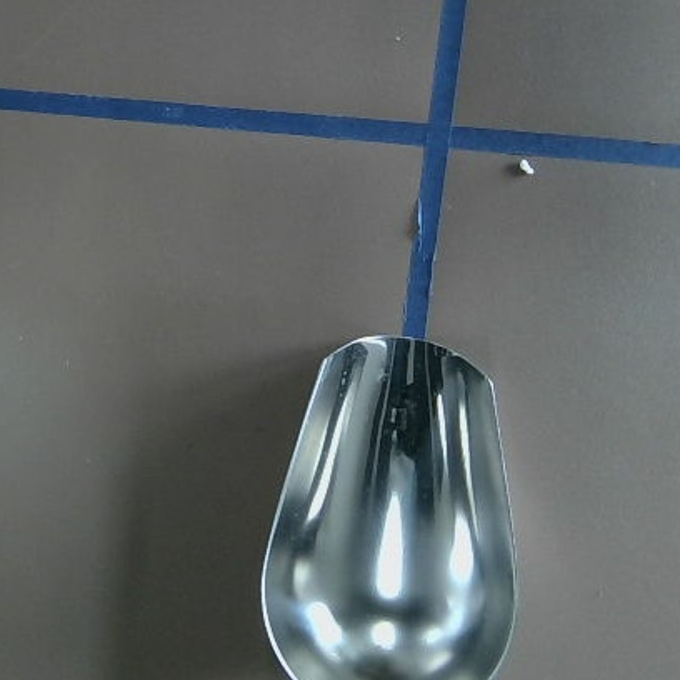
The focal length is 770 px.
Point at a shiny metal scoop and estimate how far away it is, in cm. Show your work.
Position in the image: (390, 554)
Opposite edges: (277, 514), (509, 514)
Apparent size = 509 - 277 = 232 px
Physical size: about 9.3 cm
Depth = focal length * physical size / apparent size = 770 * 9.3 / 232 = 30.9 cm
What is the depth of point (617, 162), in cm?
32.7
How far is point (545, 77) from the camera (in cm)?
33.2
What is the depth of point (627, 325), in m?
0.33
